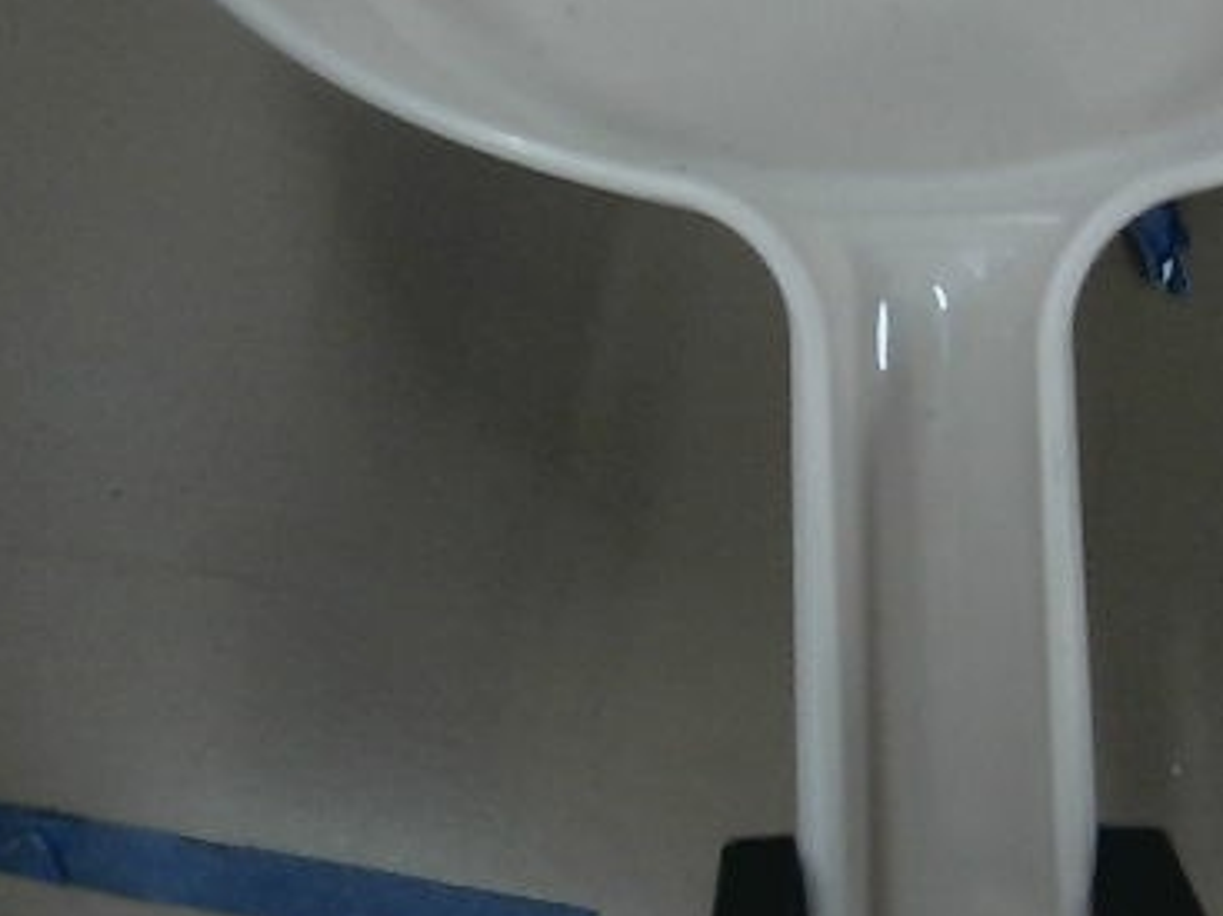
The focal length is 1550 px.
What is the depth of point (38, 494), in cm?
23.0
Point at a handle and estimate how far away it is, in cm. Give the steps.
Position in the image: (941, 587)
Edge pixels: (798, 701), (1087, 688)
Size in the image = √((1087 − 798)² + (701 − 688)²) = 289 px
Real size ≈ 2.9 cm
Distance from the camera = focal length × real size / size in the image = 1550 × 2.9 / 289 = 15.6 cm
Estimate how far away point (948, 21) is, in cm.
21.7
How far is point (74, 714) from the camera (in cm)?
22.7
